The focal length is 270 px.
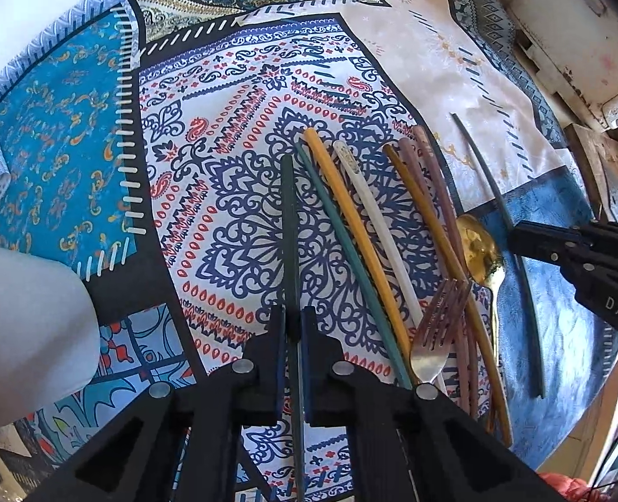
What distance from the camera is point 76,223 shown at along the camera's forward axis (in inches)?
4.78

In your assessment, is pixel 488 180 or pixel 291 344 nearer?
pixel 291 344

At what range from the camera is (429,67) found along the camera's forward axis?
16.7 cm

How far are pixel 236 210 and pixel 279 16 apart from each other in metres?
0.171

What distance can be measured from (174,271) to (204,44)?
0.170 meters

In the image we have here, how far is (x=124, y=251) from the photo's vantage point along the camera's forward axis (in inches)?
4.86

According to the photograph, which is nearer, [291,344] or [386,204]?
[291,344]

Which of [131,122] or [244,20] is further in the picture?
[244,20]

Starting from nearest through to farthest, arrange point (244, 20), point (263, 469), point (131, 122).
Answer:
point (263, 469) < point (131, 122) < point (244, 20)

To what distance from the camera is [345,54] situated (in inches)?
6.25

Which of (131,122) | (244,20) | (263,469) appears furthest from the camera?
(244,20)

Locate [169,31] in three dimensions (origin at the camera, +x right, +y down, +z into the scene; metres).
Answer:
(-0.117, -0.189, 0.150)

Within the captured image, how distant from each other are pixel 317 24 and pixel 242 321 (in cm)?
22.4

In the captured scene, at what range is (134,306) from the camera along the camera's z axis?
0.120 metres

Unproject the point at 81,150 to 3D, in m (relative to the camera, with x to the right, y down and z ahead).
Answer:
(-0.158, -0.070, 0.128)

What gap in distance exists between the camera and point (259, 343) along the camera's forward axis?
9.4 centimetres

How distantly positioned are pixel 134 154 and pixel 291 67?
0.379ft

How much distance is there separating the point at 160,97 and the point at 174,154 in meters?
0.053

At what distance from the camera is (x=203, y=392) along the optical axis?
2.57 inches

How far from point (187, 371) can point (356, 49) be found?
9.47 inches

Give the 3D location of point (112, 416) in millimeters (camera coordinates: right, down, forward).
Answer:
(-116, 100, 106)

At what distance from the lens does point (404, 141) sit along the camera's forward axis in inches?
5.70

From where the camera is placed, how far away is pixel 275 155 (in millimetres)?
141
